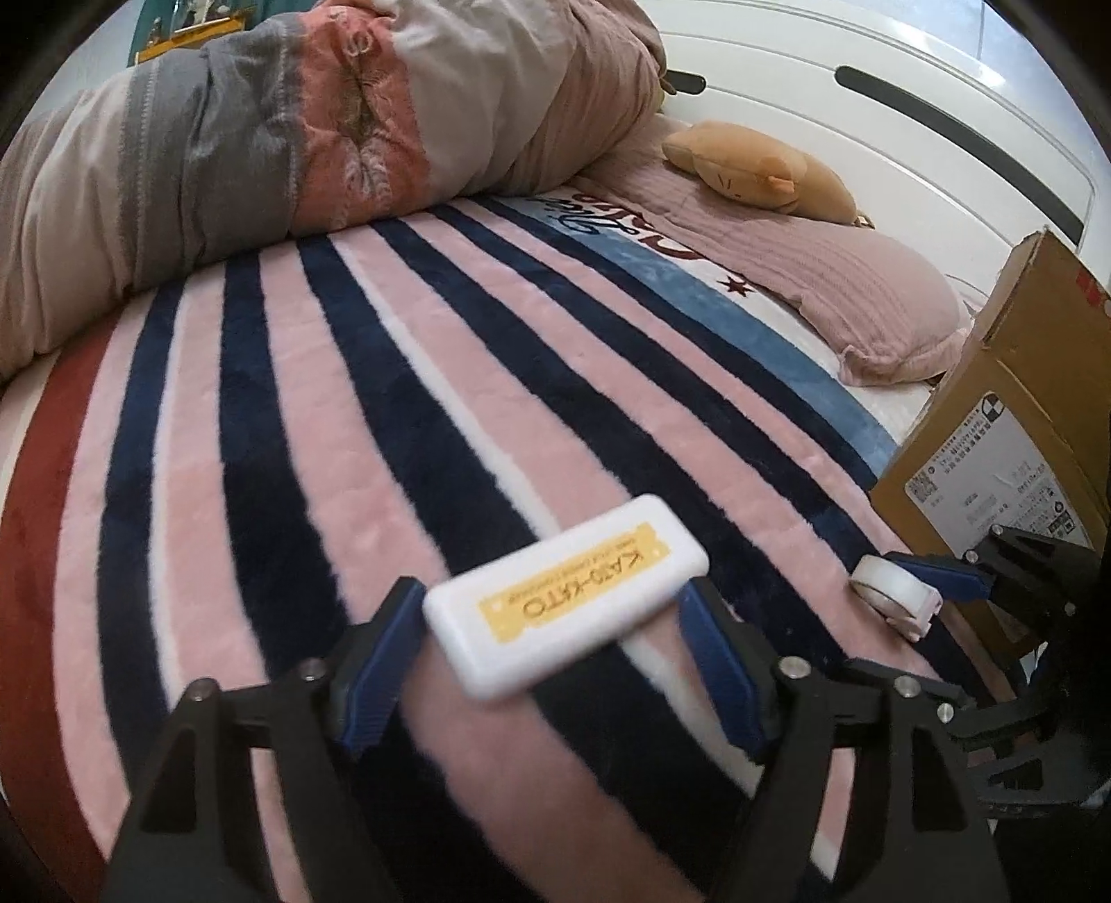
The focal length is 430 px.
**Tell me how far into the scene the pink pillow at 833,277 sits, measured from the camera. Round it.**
Roughly 0.29 meters.

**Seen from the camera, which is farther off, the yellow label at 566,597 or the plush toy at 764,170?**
My answer is the plush toy.

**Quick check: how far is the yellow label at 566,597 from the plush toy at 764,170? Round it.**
They're about 0.43 meters apart.

